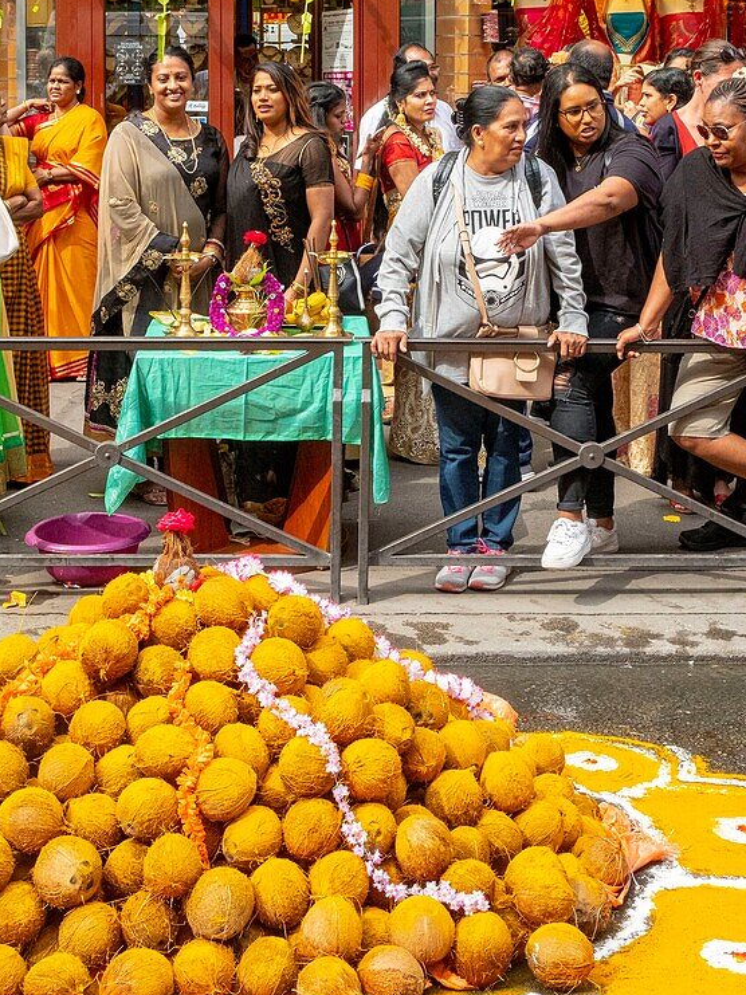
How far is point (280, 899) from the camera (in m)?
3.742
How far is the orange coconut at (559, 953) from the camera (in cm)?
378.9
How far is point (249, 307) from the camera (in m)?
7.434
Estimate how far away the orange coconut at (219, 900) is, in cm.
369.1
